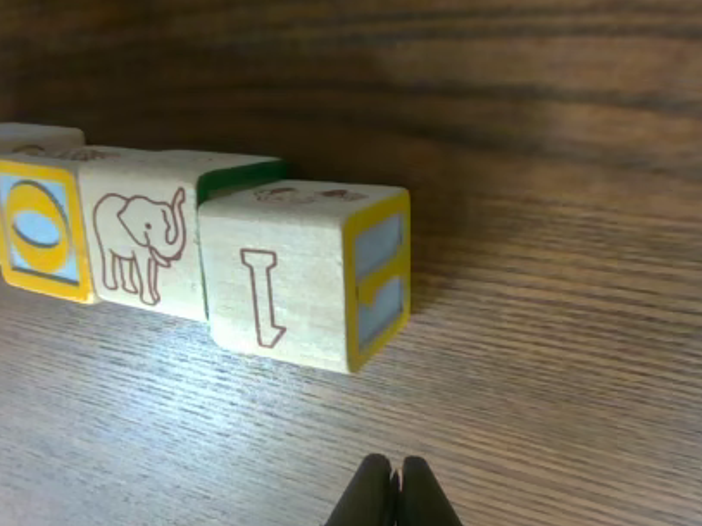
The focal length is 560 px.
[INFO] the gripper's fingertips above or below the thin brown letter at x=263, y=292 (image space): below
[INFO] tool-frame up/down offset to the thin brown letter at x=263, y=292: up: 3 centimeters
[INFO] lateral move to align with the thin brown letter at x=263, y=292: left: 2 centimeters
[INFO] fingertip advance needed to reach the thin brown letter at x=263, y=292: 2 centimeters
